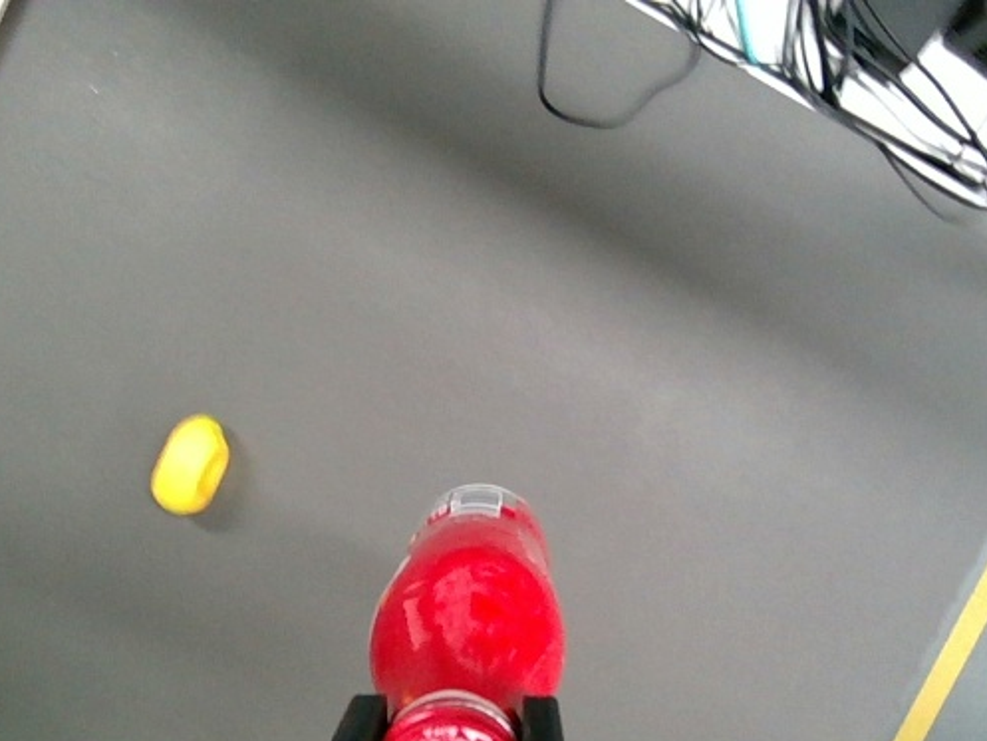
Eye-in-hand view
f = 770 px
Q1. Which direction, left or right, is a sideways-moving arm going if it passes over the bottle at (465, 618) before the lemon?
Options: right | left
A1. left

Q2. If the camera fired its flash, would the lemon catch more of that light than the bottle at (465, 618)?
Options: no | yes
A2. no

Q3. By the rule that equal-sized things look smaller with distance, which of two equal-sized objects at these positions would seem largest, the bottle at (465, 618) or the lemon?
Options: the bottle | the lemon
A3. the bottle

Q4. Would the lemon sit on the left once the photo is rotated through 180 degrees?
Options: yes | no
A4. no

Q5. Suppose the picture is drawn on a screen starting at its bottom row. Which shows up first, the lemon or the bottle at (465, 618)?
Options: the bottle | the lemon
A5. the bottle

